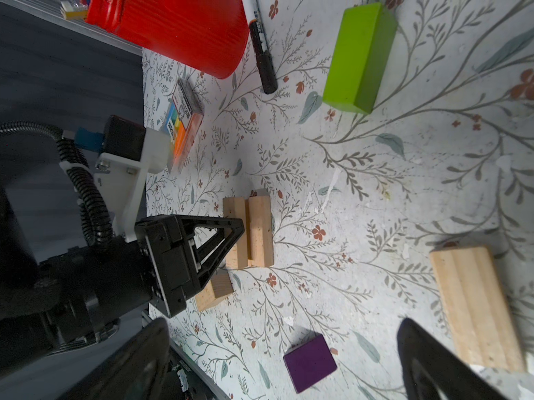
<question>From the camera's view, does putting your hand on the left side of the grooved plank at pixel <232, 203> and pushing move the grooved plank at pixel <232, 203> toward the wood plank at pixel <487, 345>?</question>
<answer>yes</answer>
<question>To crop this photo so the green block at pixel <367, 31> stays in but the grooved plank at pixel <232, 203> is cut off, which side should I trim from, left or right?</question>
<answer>left</answer>
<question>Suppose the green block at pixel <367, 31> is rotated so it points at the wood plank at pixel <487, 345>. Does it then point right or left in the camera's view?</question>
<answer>right</answer>
